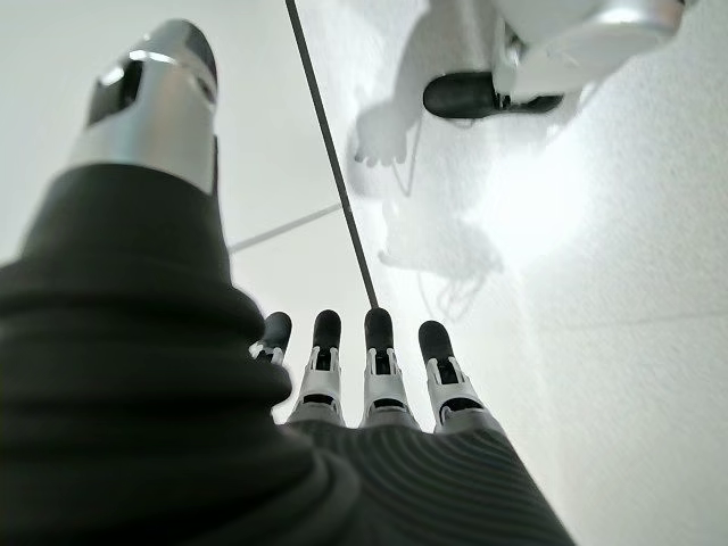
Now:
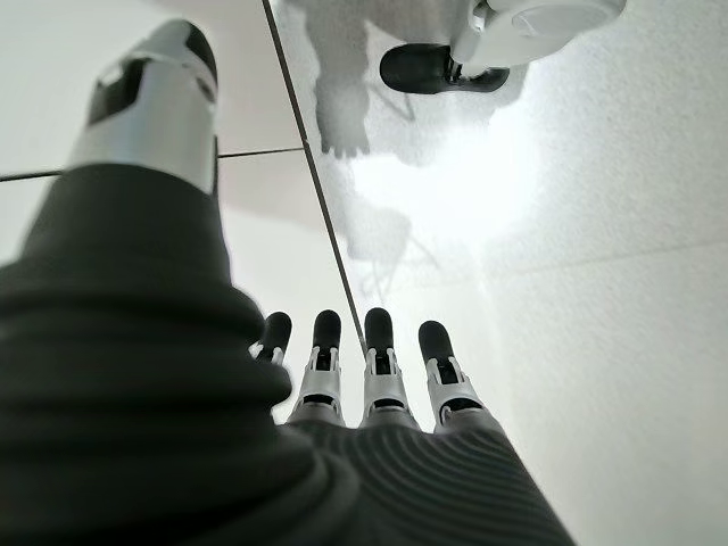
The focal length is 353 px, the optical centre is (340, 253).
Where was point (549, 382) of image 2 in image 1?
[604, 444]
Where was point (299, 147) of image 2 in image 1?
[337, 203]
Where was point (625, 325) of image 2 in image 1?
[691, 390]
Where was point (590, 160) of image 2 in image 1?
[652, 215]
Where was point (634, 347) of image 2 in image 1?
[701, 413]
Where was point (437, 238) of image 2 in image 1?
[480, 287]
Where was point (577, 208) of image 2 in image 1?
[636, 264]
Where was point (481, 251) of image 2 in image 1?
[529, 304]
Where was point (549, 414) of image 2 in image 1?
[604, 477]
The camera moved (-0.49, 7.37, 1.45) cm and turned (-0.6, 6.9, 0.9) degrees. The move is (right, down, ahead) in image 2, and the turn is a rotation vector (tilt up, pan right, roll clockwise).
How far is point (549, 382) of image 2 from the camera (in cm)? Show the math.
Match in image 1: (604, 444)
Lens distortion: too large to triangulate
Depth ~ 64.4 cm
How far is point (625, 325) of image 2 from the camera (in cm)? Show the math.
Match in image 1: (691, 390)
Lens distortion: too large to triangulate
Depth ~ 60.5 cm
